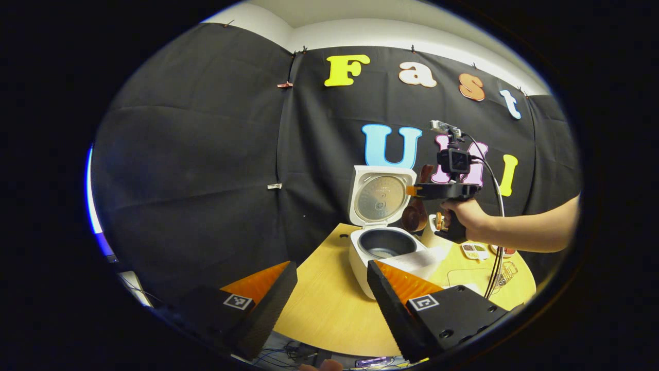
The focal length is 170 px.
Can you see the table? Write 1 for yes and 0 for no. -> 1
Camera distance of the surface at (251, 234)? [inches] Number only. -> 32.6
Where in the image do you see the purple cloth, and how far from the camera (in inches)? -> purple cloth not found
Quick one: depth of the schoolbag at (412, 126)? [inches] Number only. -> schoolbag not found
Point to a rice cooker. -> (384, 247)
